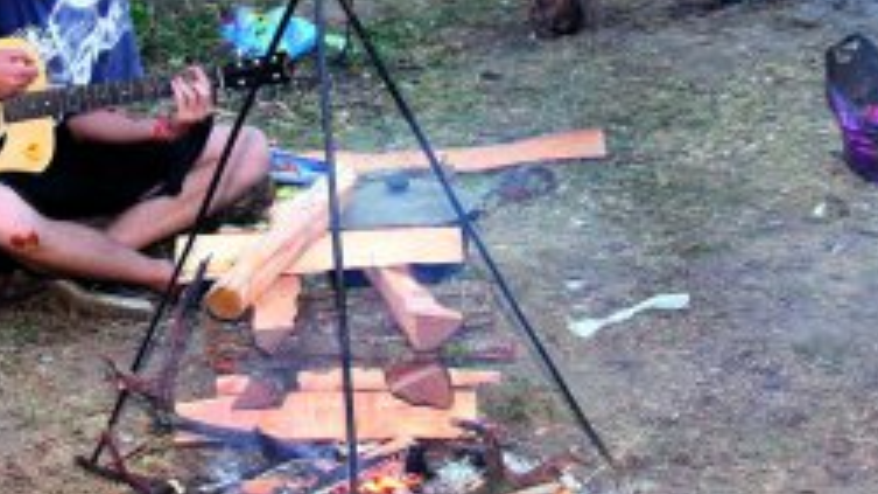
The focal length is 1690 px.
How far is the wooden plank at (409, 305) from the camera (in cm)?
476.6
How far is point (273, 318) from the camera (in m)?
4.92
